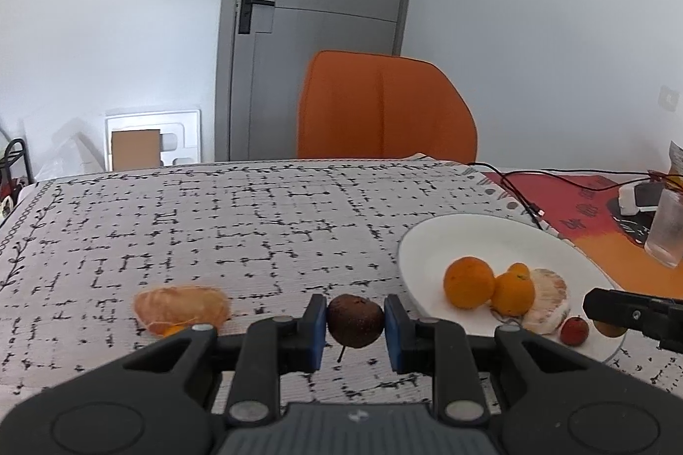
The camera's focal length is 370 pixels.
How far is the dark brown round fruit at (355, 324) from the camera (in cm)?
14.0
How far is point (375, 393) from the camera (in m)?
0.209
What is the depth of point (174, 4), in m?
1.242
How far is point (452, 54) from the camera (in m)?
1.357
